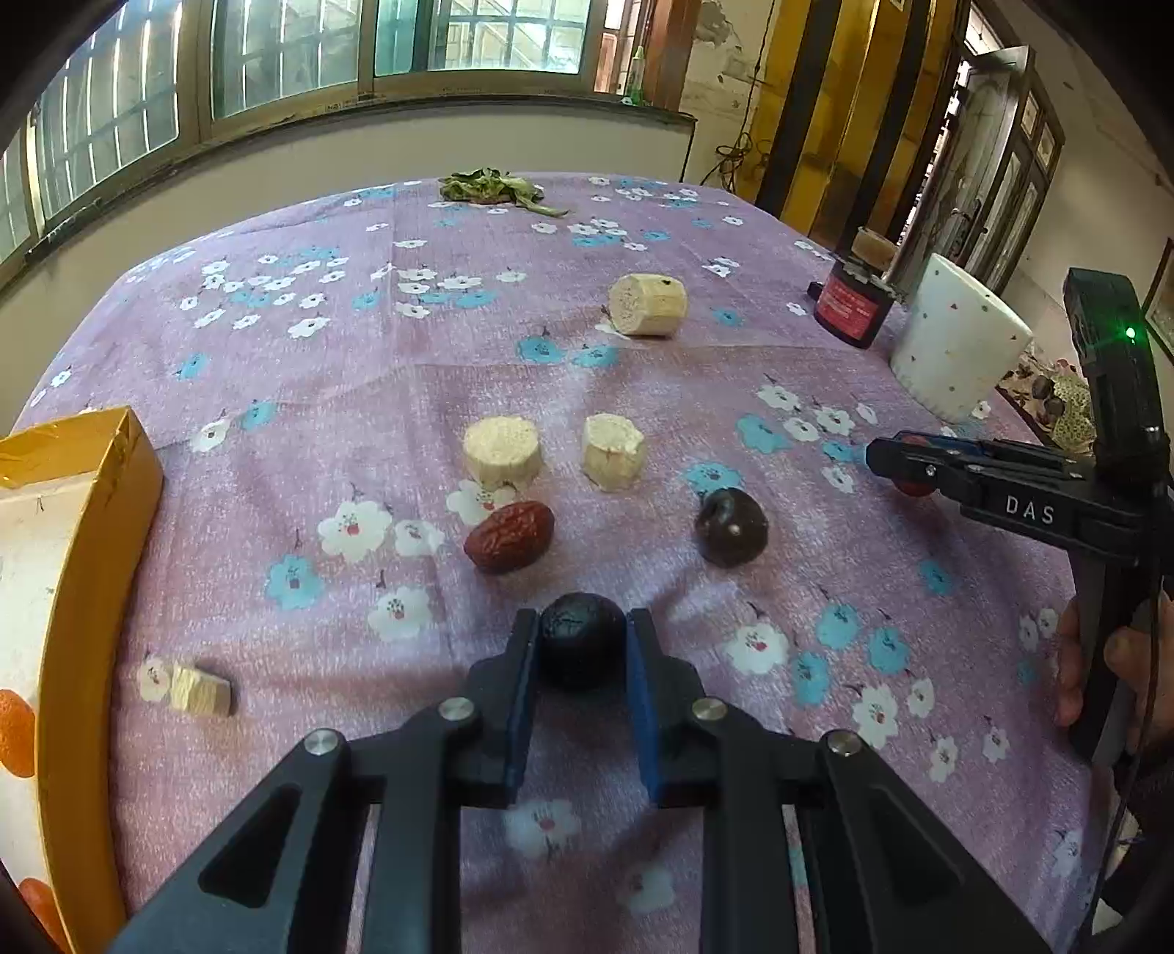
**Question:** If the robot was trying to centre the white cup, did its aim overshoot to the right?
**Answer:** no

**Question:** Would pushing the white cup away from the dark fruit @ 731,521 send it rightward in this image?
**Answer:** yes

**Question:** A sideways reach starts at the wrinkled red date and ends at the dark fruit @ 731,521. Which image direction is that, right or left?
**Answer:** right

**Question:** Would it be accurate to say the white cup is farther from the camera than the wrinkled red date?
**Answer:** yes

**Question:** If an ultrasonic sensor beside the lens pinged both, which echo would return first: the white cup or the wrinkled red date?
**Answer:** the wrinkled red date

